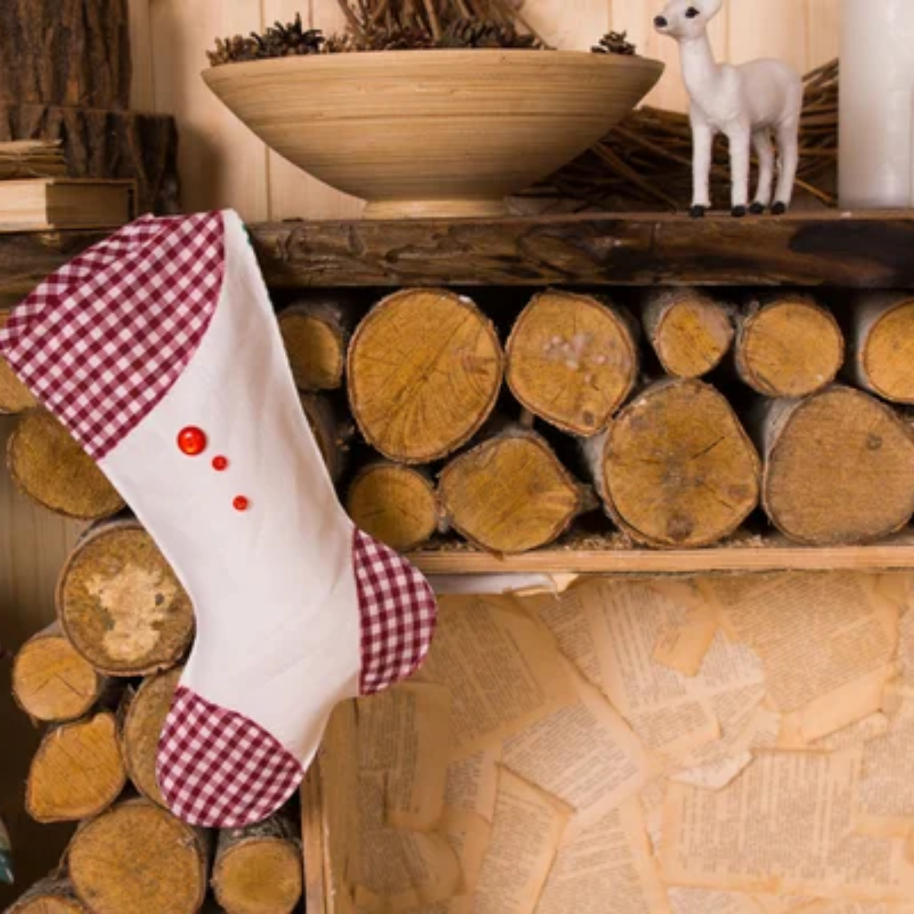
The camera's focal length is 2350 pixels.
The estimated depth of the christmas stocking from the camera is 1.5 m.
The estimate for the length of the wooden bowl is 0.3 m.
